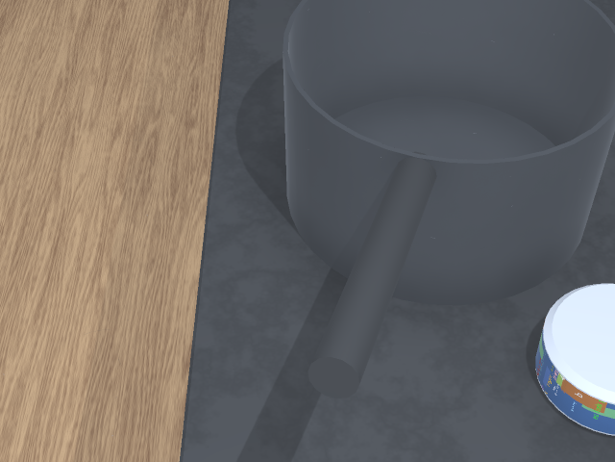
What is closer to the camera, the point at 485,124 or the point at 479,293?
the point at 479,293

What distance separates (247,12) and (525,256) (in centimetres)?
33.5

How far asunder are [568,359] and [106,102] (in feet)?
4.591

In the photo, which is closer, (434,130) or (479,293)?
(479,293)

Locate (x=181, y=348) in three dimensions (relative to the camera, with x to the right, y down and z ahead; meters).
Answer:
(-0.169, 0.157, 1.532)

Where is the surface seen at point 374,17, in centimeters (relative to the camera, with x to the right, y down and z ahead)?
(4.4, -14.0, 75.1)

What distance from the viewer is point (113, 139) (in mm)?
1828

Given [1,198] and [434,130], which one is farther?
[1,198]

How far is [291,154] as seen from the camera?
68.3 cm

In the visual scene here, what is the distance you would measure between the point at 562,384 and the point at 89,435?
938 mm

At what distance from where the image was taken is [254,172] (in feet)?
2.474

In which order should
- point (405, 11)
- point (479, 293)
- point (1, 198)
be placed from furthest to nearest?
point (1, 198) > point (405, 11) > point (479, 293)

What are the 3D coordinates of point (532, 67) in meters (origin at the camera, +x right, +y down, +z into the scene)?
(0.149, -0.108, 0.759)

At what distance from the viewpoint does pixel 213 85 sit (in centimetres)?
192.9

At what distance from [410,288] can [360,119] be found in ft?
0.536

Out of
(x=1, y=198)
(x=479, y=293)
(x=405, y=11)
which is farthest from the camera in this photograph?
(x=1, y=198)

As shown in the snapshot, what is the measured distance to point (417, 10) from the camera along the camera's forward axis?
2.482 ft

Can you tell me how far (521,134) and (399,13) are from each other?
11.7cm

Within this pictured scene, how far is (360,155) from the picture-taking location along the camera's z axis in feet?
2.009

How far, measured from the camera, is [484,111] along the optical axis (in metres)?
0.797

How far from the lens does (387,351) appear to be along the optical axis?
65.1cm

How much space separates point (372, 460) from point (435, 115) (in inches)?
11.16

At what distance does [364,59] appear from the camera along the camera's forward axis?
77.0 centimetres
